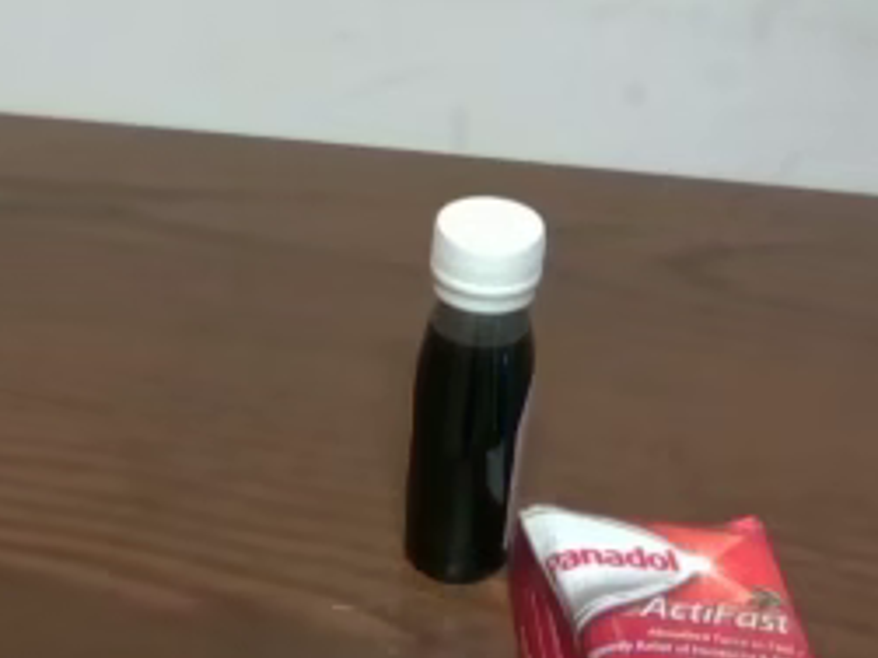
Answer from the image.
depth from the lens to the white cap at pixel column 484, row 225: 30 cm
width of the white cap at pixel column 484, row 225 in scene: 3 cm
